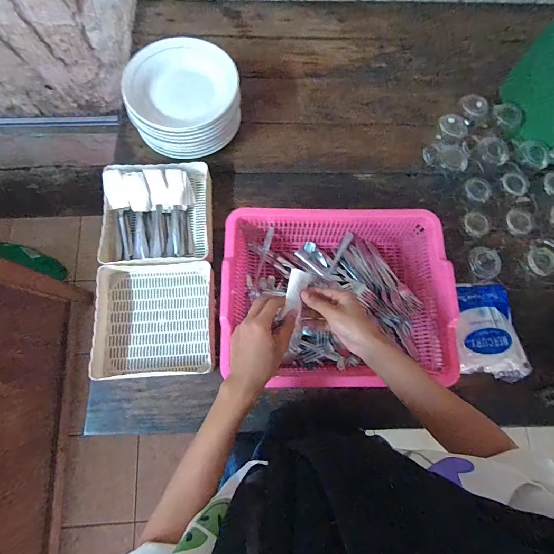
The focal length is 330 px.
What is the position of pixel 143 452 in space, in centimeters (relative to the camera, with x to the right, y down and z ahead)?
(-47.9, 62.9, 118.6)

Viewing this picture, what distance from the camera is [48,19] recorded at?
98.2 centimetres

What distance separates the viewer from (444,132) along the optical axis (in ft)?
2.326

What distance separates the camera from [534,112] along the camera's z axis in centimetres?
71.9

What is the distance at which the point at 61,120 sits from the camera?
1357mm

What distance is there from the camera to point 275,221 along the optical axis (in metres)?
0.626

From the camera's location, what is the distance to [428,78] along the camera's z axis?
0.828m

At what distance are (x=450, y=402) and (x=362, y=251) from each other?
332 millimetres

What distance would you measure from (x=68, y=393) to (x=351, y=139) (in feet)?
3.955

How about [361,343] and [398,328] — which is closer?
[361,343]

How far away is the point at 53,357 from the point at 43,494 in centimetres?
41.2

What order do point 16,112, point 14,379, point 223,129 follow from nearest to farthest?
point 223,129 → point 14,379 → point 16,112

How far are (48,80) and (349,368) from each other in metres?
1.413

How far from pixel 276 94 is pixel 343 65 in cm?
18.6

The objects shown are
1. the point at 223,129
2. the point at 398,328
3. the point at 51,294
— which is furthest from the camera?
the point at 51,294

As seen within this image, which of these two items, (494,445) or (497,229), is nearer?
(494,445)

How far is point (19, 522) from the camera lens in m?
0.942

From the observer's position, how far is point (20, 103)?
127.2 cm

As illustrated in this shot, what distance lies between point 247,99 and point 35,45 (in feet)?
2.676

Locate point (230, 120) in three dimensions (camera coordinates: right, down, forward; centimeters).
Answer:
(-10.0, -33.6, 70.8)

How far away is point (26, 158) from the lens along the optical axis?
147.4cm

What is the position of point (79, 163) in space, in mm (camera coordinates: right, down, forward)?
(-882, -509, 1476)

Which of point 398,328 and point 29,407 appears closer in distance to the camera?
point 398,328
